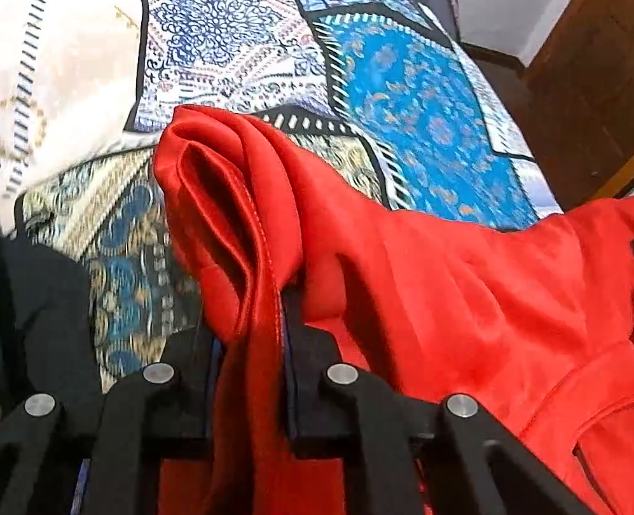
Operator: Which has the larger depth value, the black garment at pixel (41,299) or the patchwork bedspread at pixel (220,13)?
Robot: The patchwork bedspread.
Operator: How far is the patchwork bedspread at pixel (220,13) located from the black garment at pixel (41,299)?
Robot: About 32.3 cm.
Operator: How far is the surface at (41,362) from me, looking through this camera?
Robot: About 14.9 cm.
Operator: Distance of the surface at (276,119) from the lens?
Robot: About 25.1 cm.
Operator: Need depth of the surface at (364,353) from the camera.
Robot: About 12.9 cm.
